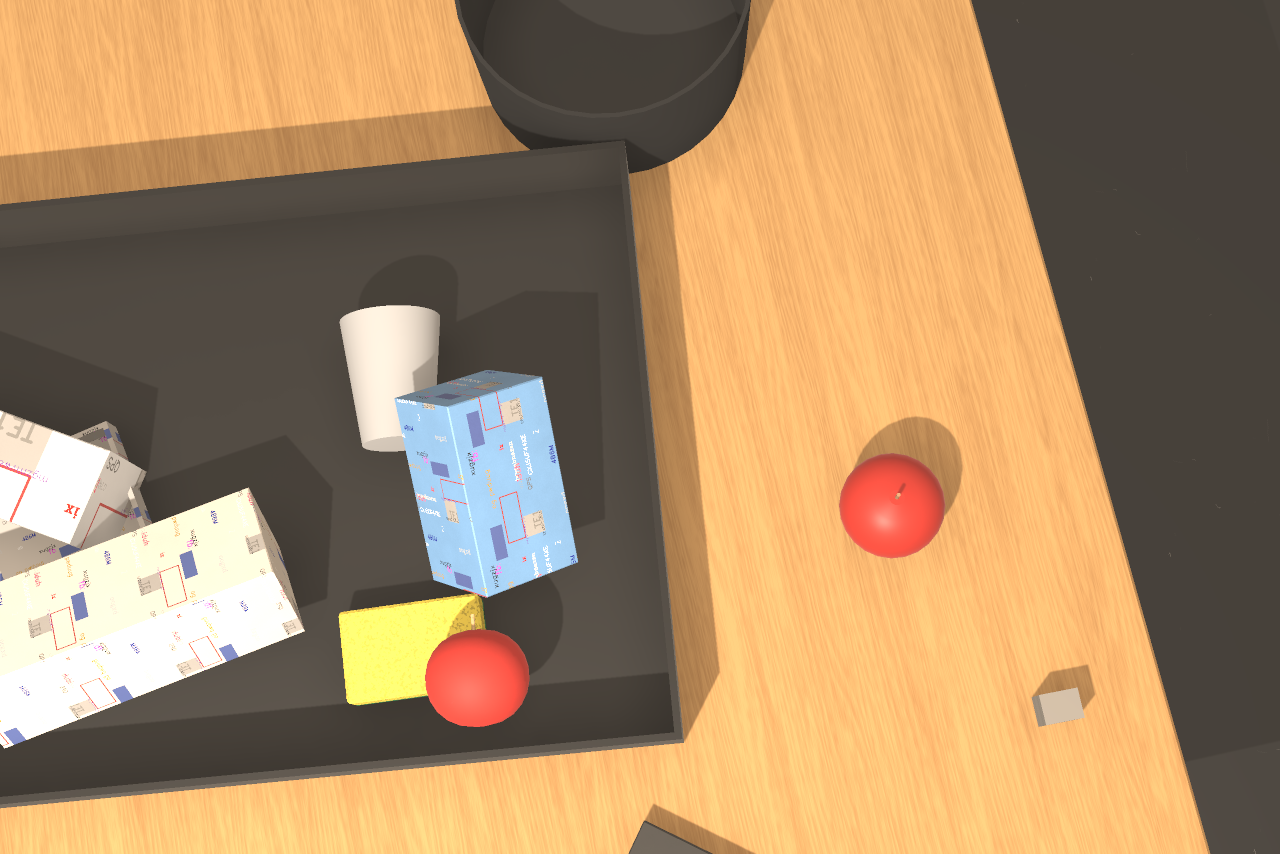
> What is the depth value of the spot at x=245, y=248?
about 124.5 cm
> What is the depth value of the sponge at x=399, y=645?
about 115.2 cm
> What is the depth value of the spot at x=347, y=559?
about 119.5 cm
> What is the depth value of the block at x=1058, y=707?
about 113.1 cm
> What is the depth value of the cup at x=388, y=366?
about 115.6 cm
